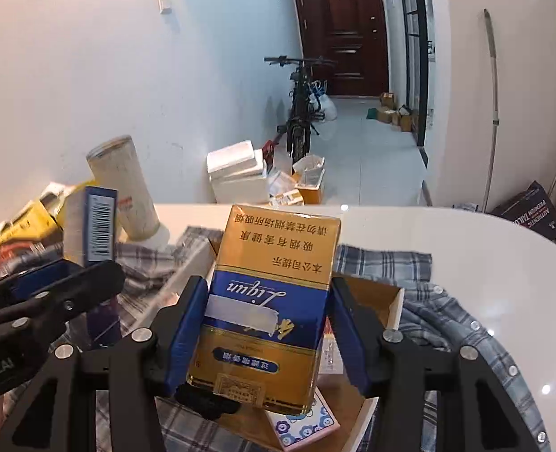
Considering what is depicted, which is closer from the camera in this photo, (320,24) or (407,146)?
(407,146)

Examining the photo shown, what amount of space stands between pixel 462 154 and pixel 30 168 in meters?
1.78

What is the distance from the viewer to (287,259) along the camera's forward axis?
10.9cm

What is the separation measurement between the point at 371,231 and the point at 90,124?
87.3cm

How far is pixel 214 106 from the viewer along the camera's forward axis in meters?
1.44

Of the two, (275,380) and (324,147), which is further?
(324,147)

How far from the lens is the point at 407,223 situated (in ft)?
1.29

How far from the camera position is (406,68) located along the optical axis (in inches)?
90.44

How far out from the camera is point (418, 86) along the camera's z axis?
1936mm

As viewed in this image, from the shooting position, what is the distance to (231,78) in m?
1.58

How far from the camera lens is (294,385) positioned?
0.302 feet

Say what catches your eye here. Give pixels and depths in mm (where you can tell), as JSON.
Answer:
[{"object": "open shallow cardboard box", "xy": [376, 306]}, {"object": "white round table", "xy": [466, 252], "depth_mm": 328}]

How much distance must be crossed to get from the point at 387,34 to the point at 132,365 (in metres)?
4.08

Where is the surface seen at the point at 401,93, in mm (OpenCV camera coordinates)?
(1450, -1503, 2687)

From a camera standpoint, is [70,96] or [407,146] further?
[407,146]

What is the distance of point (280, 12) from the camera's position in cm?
232.6

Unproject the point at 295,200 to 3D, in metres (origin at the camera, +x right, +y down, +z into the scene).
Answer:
(0.094, -0.138, 1.460)

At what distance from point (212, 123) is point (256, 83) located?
0.79 meters
